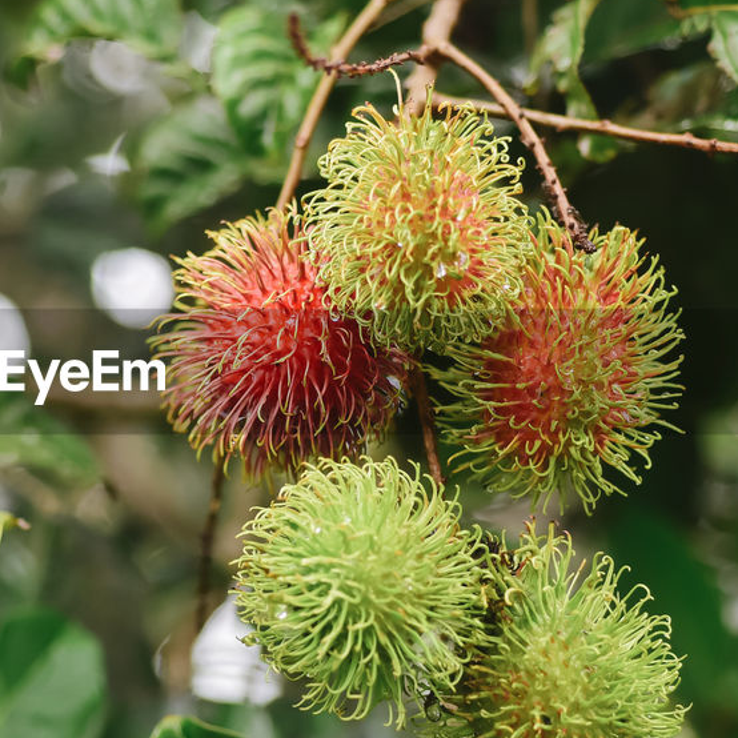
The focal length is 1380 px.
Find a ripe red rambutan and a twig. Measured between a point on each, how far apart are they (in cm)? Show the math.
Ripe red rambutan: at (568, 372), depth ≈ 27.7 cm
Twig: at (694, 141), depth ≈ 27.2 cm
Gap across the image ≈ 5.1 cm
Depth gap = 27.7 - 27.2 = 0.5 cm
Straight-line distance = √(gap across the image² + depth gap²) = √(5.1² + 0.5²) = 5.1 cm
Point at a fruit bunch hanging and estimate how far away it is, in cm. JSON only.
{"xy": [509, 418], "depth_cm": 28.1}
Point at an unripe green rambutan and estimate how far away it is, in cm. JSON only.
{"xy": [560, 697], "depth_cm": 27.0}
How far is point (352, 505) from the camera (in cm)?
27.6
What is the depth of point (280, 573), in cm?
27.4
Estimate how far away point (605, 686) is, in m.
0.273
